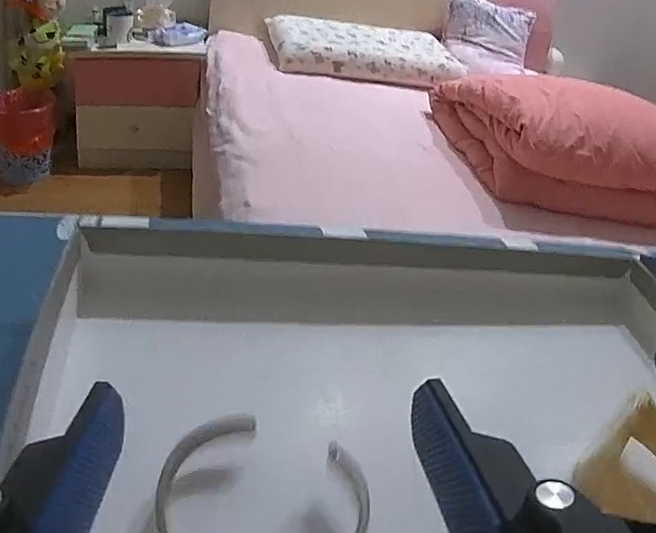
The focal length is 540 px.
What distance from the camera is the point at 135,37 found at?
5.425 ft

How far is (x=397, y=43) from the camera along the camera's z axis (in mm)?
1750

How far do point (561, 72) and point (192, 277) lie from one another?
2581mm

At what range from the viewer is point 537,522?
70mm

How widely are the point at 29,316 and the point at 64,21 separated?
6.468 feet

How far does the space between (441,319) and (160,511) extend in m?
0.168

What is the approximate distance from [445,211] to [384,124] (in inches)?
16.15

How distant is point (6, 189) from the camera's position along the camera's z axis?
157.9 centimetres

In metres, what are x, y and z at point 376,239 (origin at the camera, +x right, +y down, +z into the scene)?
(0.024, -0.013, 0.260)

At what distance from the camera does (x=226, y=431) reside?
184 millimetres

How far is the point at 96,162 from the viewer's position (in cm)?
175.8

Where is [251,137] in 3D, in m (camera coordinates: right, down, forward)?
(-0.169, -0.290, 1.165)

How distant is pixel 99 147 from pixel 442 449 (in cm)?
188.4

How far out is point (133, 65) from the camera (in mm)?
1595

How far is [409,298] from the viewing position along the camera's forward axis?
0.874ft

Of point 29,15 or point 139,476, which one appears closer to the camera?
point 139,476

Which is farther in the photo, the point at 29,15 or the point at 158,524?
the point at 29,15

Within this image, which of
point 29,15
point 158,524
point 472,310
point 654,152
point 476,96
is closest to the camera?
point 158,524

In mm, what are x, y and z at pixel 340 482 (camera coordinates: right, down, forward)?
(6, 78, 183)

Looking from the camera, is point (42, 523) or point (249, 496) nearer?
point (42, 523)

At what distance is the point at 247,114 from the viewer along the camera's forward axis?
1.260 meters

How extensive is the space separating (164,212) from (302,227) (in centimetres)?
147.1

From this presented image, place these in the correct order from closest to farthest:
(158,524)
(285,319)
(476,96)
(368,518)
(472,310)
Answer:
(158,524), (368,518), (285,319), (472,310), (476,96)
